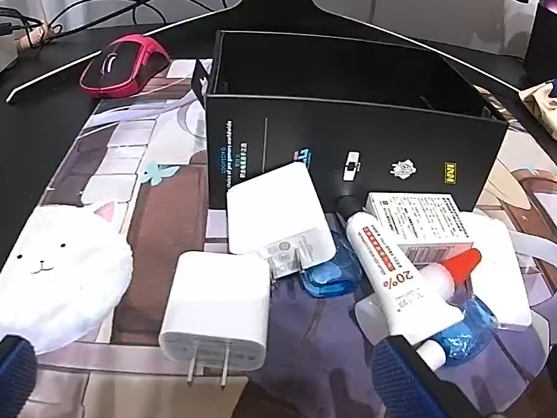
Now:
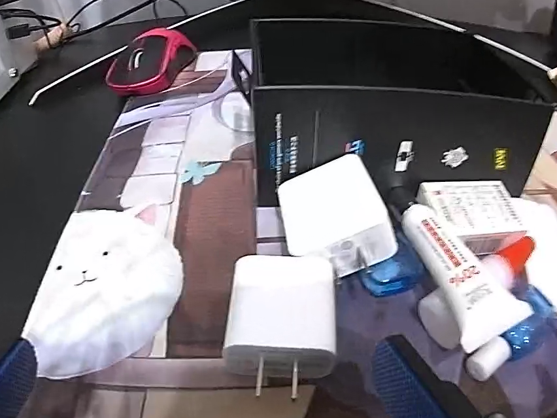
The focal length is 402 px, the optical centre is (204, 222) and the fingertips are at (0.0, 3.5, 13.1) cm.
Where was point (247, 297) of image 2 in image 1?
[186, 290]
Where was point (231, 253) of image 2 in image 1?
[179, 250]
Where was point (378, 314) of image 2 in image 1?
[315, 314]
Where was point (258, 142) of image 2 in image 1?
[209, 147]
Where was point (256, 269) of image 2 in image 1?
[197, 264]
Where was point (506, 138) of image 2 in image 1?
[457, 153]
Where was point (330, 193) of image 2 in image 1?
[272, 196]
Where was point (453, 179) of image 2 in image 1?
[401, 190]
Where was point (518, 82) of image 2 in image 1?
[476, 99]
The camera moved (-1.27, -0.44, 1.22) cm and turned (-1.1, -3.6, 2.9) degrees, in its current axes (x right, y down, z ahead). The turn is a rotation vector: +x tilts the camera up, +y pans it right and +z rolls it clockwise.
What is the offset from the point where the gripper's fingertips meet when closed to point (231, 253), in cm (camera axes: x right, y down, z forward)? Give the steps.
Same point in image 1: (179, 250)
Lens distortion: small
With the camera's turn undone = (179, 250) rotated by (1.1, 3.6, -2.9) degrees = (206, 243)
Parallax in x = 206 - 231 = -25 px
Pixels from centre = 206 - 204 = 2 px
Depth = (focal length · move right - pixels from centre · move ahead) / parallax = (402 · (-1.27) - 2 · 1.22) / (-25) = (-510.54 - 2.44) / (-25) = -512.98 / (-25) = 20.5 cm
Right of the camera = (x - centre x) · depth / focal length = (231 - 204) · 20.5 / 402 = 1.4 cm
Down from the camera = (y - centre y) · depth / focal length = (253 - 222) · 20.5 / 402 = 1.6 cm
Offset = (right, down, depth) - fingertips = (1.4, 1.6, 20.5) - (0.0, 3.5, 13.1) = (1.4, -1.9, 7.4) cm
Between the fingers? no
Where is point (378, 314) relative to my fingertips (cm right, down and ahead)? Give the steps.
Same point in image 1: (315, 314)
Lens distortion: too large to triangulate
Depth ≈ 16.6 cm
Right of the camera ≈ 7.9 cm
Down from the camera ≈ 4.2 cm
Offset = (right, down, depth) - fingertips = (7.9, 4.2, 16.6) - (0.0, 3.5, 13.1) = (7.9, 0.7, 3.5) cm
Between the fingers? no
